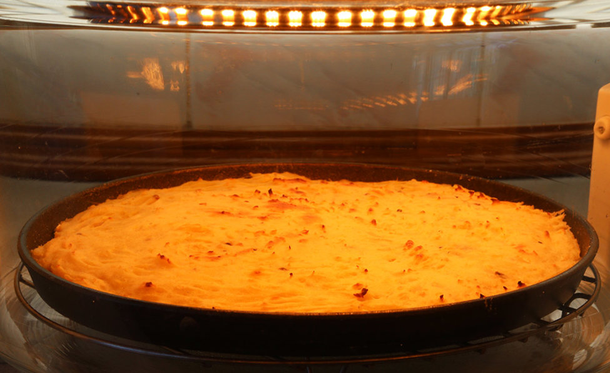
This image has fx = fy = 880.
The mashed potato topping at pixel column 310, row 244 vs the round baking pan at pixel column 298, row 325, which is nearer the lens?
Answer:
The round baking pan.
